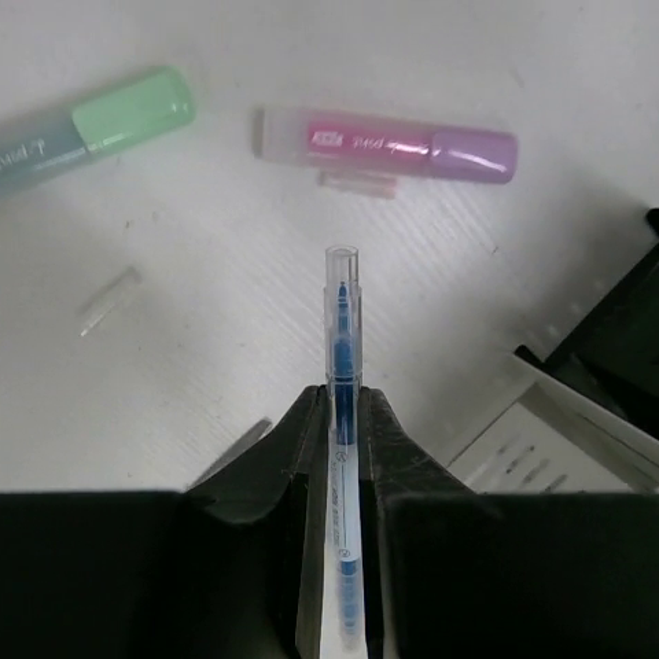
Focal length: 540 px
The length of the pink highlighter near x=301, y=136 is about 116 millimetres.
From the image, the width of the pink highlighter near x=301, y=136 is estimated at 22 millimetres.
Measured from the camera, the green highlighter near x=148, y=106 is 210 millimetres away.
